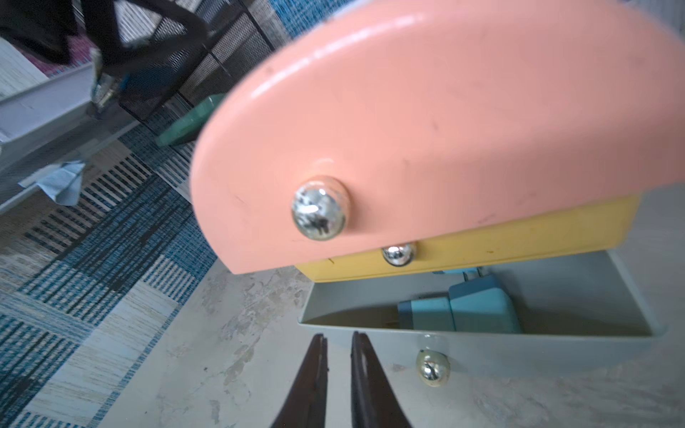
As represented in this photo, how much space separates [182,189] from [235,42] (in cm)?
39.8

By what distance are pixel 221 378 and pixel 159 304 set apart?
1.207 ft

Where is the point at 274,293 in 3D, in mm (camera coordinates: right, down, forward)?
(-113, 136, 428)

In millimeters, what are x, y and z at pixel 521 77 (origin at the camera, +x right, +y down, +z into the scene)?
(42, -29, 55)

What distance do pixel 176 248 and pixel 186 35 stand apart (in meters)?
0.594

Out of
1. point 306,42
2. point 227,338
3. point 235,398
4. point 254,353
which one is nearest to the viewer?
point 306,42

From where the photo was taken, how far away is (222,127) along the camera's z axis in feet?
0.275

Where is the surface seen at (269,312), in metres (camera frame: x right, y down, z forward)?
(-0.114, 0.157, 0.401)

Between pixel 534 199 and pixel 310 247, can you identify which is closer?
pixel 534 199

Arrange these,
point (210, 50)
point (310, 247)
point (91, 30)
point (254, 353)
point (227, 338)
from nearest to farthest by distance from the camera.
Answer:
point (310, 247)
point (91, 30)
point (254, 353)
point (227, 338)
point (210, 50)

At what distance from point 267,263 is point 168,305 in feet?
2.165

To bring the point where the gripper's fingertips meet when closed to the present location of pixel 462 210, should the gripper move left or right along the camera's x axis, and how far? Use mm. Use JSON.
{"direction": "right", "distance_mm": 41}

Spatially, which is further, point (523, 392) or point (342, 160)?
point (523, 392)

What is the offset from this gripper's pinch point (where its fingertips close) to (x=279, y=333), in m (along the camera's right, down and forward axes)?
(-0.088, 0.119, 0.263)

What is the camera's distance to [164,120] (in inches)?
25.08

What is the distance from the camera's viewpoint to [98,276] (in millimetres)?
529

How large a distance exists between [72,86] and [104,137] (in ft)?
0.397

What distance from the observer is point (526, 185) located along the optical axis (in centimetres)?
7.0

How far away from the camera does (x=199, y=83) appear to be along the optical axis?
0.577 meters

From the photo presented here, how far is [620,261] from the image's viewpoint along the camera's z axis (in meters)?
0.124

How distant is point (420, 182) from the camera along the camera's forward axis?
7.7cm

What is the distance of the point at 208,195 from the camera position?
0.358 ft

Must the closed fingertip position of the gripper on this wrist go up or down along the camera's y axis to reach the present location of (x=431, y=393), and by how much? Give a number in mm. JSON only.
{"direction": "down", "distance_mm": 100}

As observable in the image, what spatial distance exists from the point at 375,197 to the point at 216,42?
1.832ft

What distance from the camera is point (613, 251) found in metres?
0.128

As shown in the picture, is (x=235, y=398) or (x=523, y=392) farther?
(x=235, y=398)

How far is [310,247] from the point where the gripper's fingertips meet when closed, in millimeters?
42
